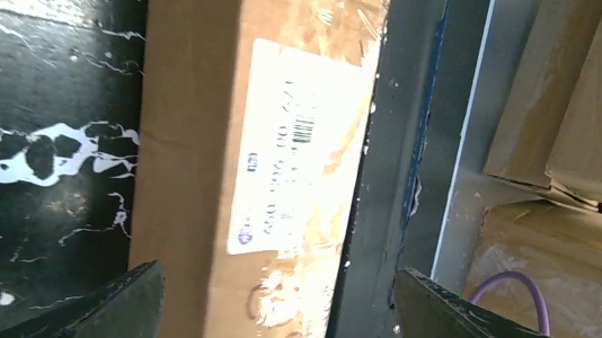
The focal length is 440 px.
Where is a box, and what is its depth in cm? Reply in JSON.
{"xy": [264, 35], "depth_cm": 14.4}
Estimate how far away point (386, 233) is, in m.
0.349
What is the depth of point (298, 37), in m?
0.153
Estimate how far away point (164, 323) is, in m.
0.186
